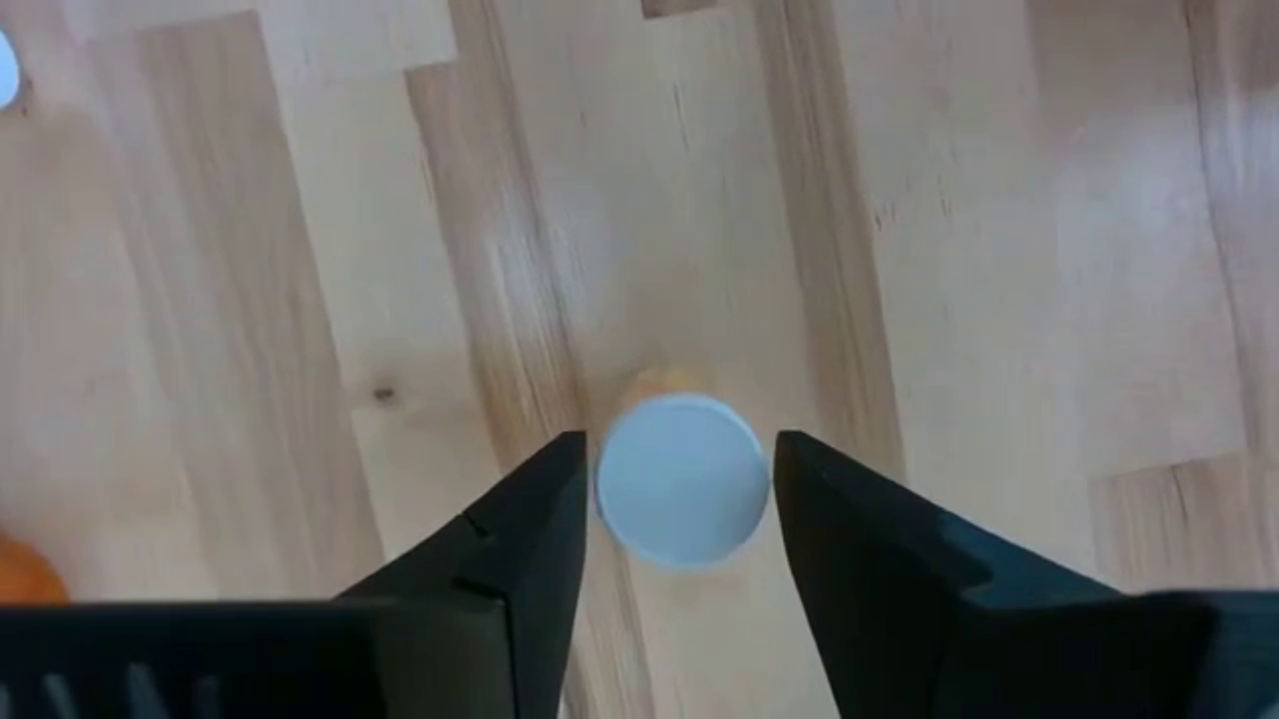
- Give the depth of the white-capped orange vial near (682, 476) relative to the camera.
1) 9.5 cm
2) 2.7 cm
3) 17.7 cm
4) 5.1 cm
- 1
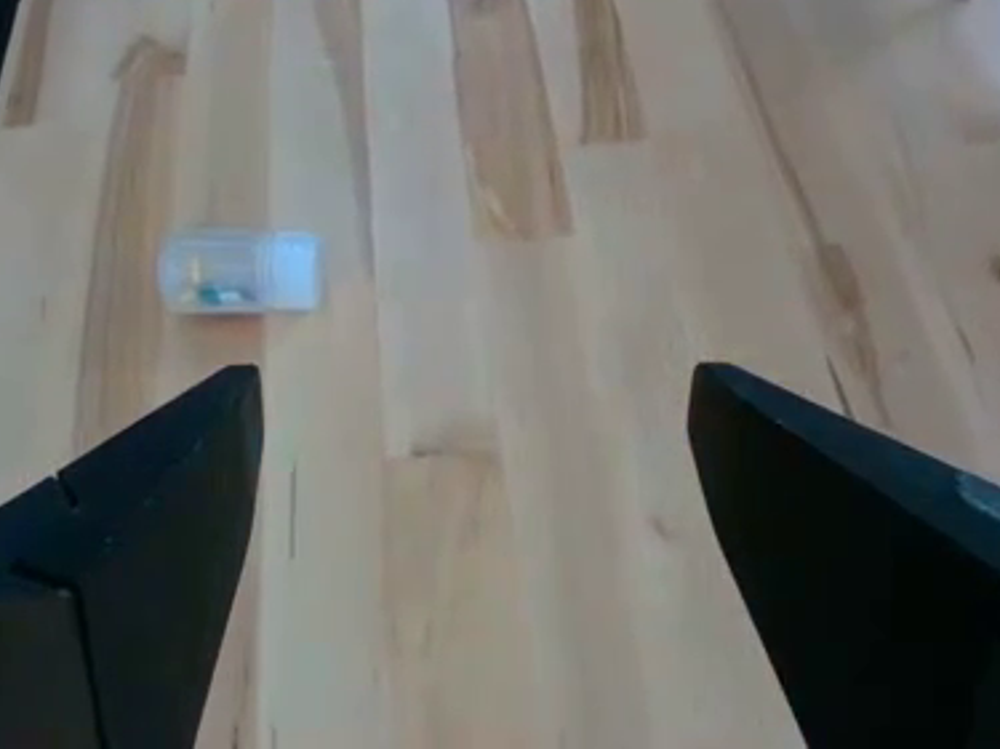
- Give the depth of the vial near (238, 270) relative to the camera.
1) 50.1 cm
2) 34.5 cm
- 2
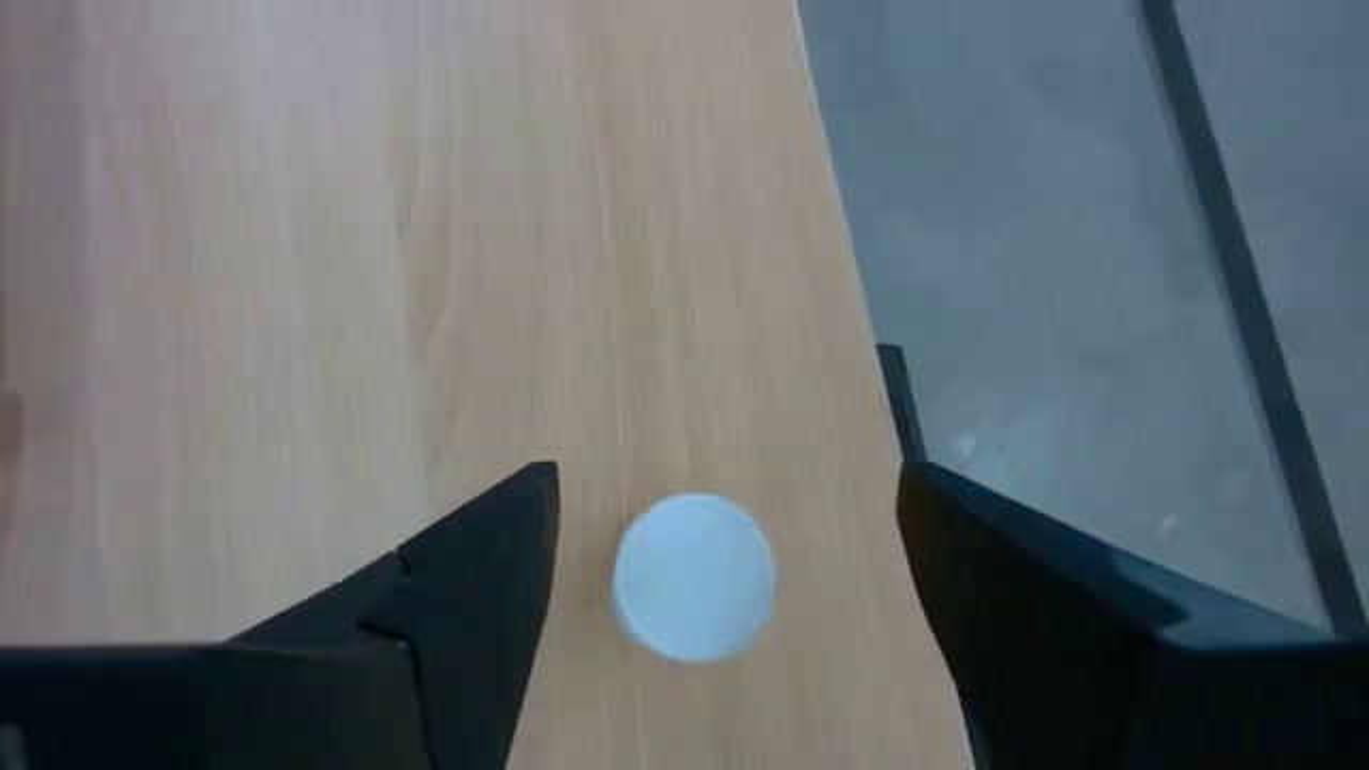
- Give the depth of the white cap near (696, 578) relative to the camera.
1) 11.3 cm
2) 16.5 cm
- 1
